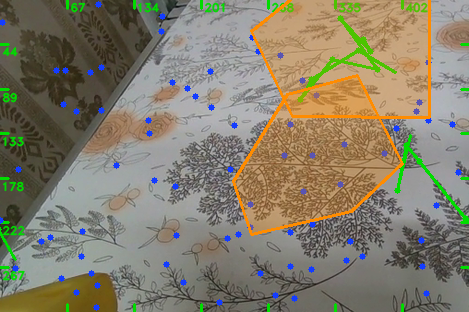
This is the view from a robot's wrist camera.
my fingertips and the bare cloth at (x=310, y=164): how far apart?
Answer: 12.4 centimeters.
